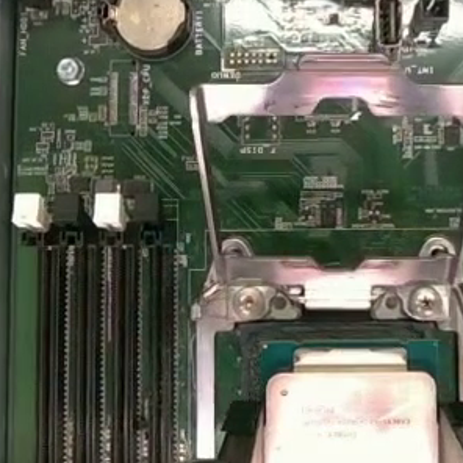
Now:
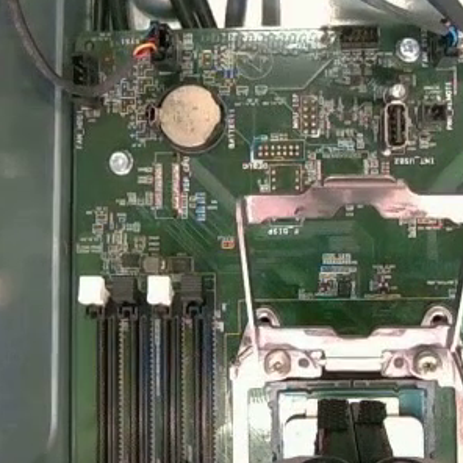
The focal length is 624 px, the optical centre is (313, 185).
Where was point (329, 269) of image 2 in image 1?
[311, 195]
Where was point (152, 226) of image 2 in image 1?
[106, 144]
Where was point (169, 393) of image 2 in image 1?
[123, 337]
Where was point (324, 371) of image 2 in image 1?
[304, 311]
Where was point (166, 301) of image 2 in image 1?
[116, 223]
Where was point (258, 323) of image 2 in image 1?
[225, 252]
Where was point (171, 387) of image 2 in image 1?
[125, 330]
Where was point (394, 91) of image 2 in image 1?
out of view
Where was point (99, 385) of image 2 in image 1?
[40, 327]
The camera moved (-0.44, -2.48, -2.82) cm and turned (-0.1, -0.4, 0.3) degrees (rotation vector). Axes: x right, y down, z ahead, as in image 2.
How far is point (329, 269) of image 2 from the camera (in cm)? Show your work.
Same point in image 1: (311, 195)
Lens distortion: small
Without the rotation = (311, 195) rotated by (0.1, 0.4, -0.3) degrees = (315, 194)
Shift in y = 194 - 269 = -75 px
Pixels from centre = 194 - 185 = 9 px
Depth = (focal length * move down - pixels from centre * move ahead) / shift = (624 * (-2.48) - 9 * (-2.82)) / (-75) = (-1547.52 - (-25.38)) / (-75) = -1522.14 / (-75) = 20.3 cm
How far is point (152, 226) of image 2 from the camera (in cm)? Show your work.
Same point in image 1: (106, 144)
Lens distortion: small
Without the rotation = (106, 144) rotated by (0.1, 0.4, -0.3) degrees = (111, 144)
Shift in y = 144 - 226 = -82 px
Pixels from centre = 144 - 185 = -41 px
Depth = (focal length * move down - pixels from centre * move ahead) / shift = (624 * (-2.48) - (-41) * (-2.82)) / (-82) = (-1547.52 - 115.62) / (-82) = -1663.14 / (-82) = 20.3 cm
